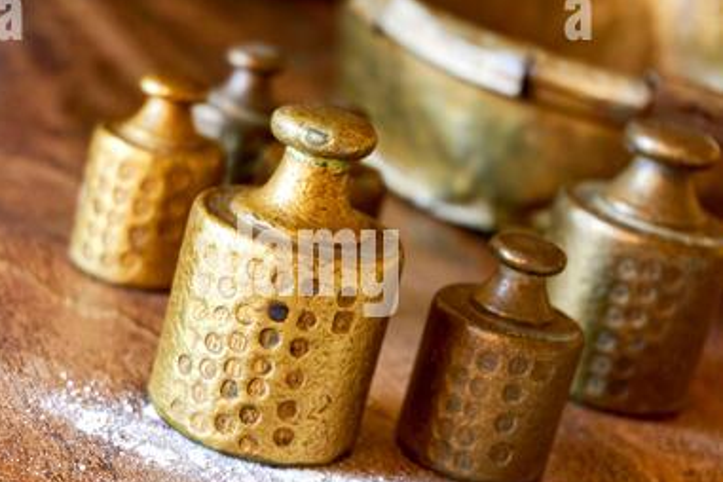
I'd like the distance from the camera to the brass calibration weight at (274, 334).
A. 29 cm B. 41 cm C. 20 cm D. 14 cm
A
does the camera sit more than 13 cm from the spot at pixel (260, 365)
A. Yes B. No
A
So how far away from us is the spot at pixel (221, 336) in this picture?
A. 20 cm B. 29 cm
B
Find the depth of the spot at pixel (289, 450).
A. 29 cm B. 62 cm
A
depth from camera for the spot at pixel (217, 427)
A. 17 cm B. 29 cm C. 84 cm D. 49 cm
B
